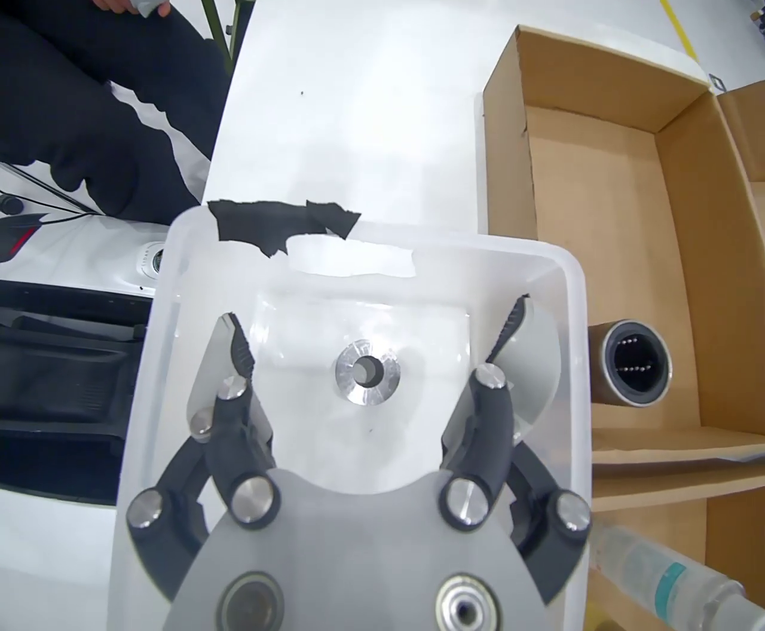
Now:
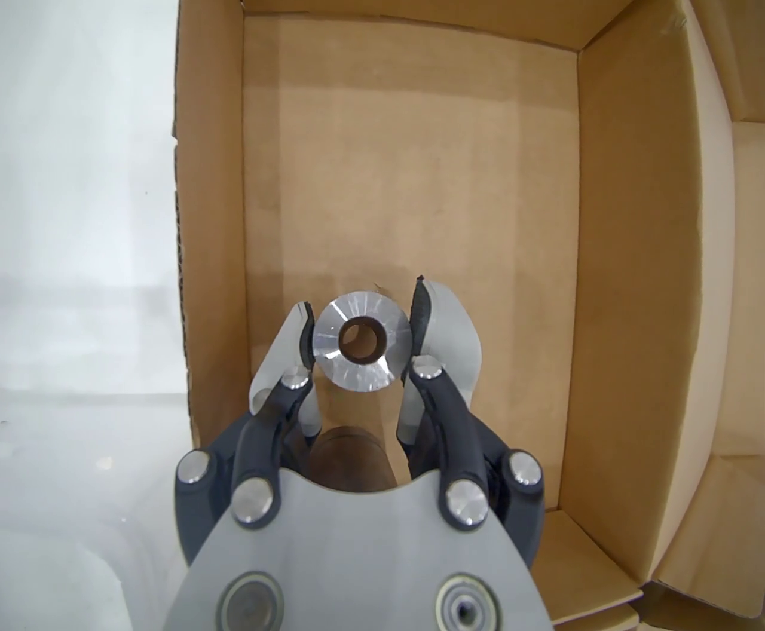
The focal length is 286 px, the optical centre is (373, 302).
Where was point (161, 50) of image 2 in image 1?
[439, 110]
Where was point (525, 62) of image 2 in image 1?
[628, 137]
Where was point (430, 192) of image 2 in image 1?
[590, 195]
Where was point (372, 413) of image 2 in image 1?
hidden
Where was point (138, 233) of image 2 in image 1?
[425, 199]
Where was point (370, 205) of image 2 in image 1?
[559, 198]
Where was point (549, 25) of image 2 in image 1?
[642, 119]
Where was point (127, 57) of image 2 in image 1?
[419, 110]
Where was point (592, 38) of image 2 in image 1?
[664, 126]
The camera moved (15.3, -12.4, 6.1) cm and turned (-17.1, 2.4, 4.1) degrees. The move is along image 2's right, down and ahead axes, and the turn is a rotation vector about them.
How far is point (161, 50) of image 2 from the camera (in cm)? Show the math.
Match in image 1: (439, 110)
Lens distortion: too large to triangulate
Estimated depth ≈ 14.2 cm
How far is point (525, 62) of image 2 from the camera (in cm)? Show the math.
Match in image 1: (628, 137)
Lens distortion: too large to triangulate
Estimated depth ≈ 15.8 cm
